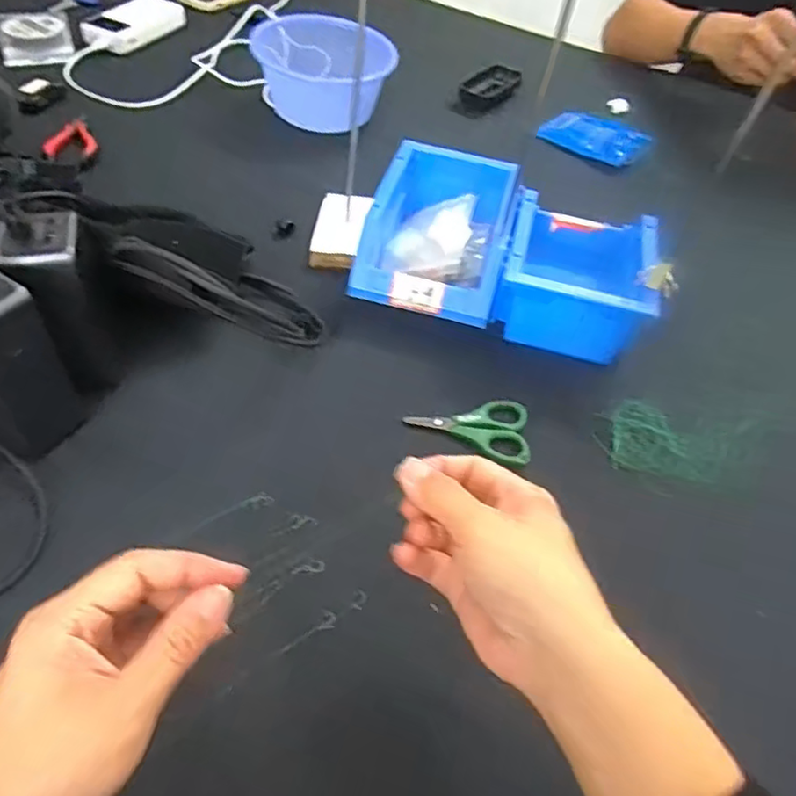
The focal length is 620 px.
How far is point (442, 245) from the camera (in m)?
0.554
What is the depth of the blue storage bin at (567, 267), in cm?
57.8
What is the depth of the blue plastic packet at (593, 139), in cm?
80.7
